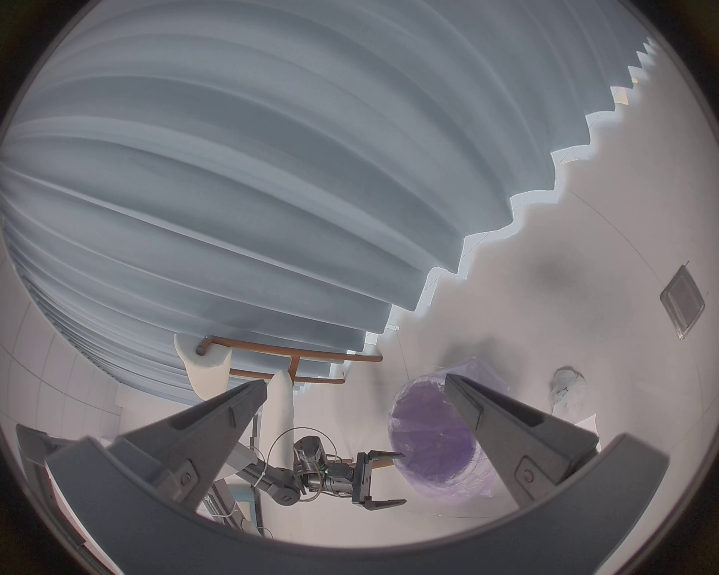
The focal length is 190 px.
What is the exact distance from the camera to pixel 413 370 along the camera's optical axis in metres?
0.66

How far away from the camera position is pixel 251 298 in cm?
55.0

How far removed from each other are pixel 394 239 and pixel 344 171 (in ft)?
0.76

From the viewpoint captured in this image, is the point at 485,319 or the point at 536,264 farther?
the point at 485,319

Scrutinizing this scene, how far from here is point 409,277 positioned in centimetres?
68.2

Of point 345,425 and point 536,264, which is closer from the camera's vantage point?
point 536,264

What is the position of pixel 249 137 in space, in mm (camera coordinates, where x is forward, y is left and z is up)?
(262, 193, 263)

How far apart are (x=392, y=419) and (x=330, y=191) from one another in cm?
50.7

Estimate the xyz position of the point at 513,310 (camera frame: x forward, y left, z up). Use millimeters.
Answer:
(441, -416, -63)

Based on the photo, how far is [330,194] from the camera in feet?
1.17

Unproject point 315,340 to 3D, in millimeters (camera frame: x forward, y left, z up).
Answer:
(808, 185, -229)

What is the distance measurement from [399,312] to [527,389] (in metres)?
0.55

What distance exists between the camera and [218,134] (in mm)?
234

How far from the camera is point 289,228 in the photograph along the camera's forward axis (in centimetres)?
45.0

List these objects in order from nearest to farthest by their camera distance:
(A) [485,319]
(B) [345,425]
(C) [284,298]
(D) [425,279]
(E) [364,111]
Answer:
(E) [364,111], (A) [485,319], (C) [284,298], (D) [425,279], (B) [345,425]

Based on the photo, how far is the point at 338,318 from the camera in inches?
28.05

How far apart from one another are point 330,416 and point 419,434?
83.6 cm

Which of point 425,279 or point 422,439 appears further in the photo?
point 425,279

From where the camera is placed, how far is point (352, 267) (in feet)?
1.84

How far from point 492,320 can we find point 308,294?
577 millimetres

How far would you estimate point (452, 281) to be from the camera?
63.9 cm

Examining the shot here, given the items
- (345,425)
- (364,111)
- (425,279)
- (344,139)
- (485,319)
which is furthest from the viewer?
(345,425)

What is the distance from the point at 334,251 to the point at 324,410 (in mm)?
1066
